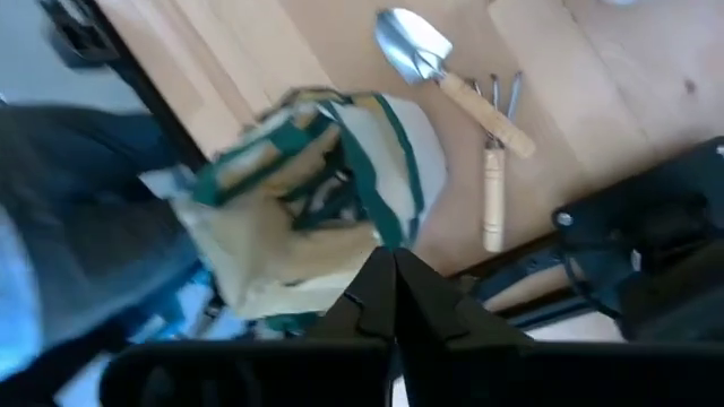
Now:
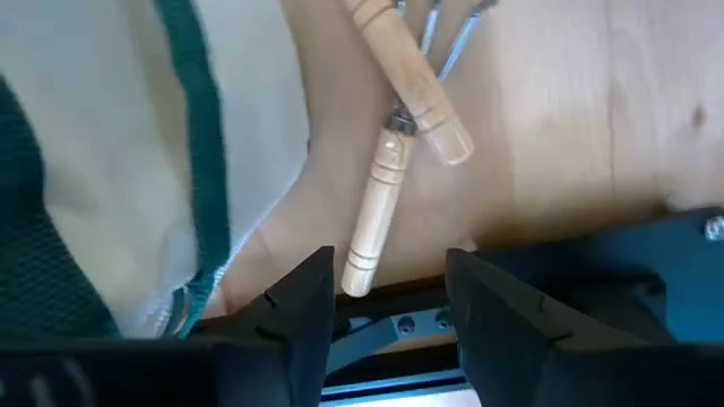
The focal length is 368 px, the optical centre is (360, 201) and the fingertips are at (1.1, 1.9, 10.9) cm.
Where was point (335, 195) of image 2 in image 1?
[468, 193]
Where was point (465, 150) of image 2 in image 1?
[530, 147]
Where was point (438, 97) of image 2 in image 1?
[507, 124]
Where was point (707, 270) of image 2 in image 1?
out of view
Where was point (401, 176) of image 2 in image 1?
[502, 172]
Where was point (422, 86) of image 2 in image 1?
[496, 121]
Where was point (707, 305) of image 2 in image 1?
out of view
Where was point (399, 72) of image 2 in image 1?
[484, 119]
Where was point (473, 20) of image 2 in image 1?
[517, 83]
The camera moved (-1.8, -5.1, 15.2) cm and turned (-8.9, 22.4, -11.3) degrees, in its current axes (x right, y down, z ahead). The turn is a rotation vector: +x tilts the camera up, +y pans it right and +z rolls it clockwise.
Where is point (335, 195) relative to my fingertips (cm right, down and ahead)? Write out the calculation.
Match in image 1: (468, 193)
Lens distortion: small
With the camera's turn undone = (468, 193) rotated by (8.9, -22.4, 11.3) degrees = (327, 143)
Parallax in y = 143 - 195 = -52 px
Pixels from centre = 143 - 201 = -58 px
Depth = (focal length * move down - pixels from centre * move ahead) / parallax = (368 * (-5.1) - (-58) * 15.2) / (-52) = (-1876.8 - (-881.6)) / (-52) = -995.2 / (-52) = 19.1 cm
Right of the camera = (x - centre x) * depth / focal length = (335 - 360) * 19.1 / 368 = -1.3 cm
Down from the camera = (y - centre y) * depth / focal length = (195 - 201) * 19.1 / 368 = -0.3 cm
Offset = (right, down, depth) - fingertips = (-1.3, -0.3, 19.1) - (1.1, 1.9, 10.9) = (-2.4, -2.2, 8.2) cm
Is that point where the fingertips would close? no
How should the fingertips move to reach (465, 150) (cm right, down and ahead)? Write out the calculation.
Match in image 1: (530, 147)
Lens distortion: small
With the camera's turn undone = (530, 147) rotated by (8.9, -22.4, 11.3) degrees = (390, 114)
Parallax in x = 390 - 465 = -75 px
Pixels from centre = 390 - 360 = 30 px
Depth = (focal length * move right - pixels from centre * move ahead) / parallax = (368 * (-1.8) - 30 * 15.2) / (-75) = (-662.4 - 456) / (-75) = -1118.4 / (-75) = 14.9 cm
Right of the camera = (x - centre x) * depth / focal length = (465 - 360) * 14.9 / 368 = 4.3 cm
Down from the camera = (y - centre y) * depth / focal length = (150 - 201) * 14.9 / 368 = -2.1 cm
Offset = (right, down, depth) - fingertips = (4.3, -2.1, 14.9) - (1.1, 1.9, 10.9) = (3.2, -4.0, 4.0) cm
Is that point where the fingertips would close? no
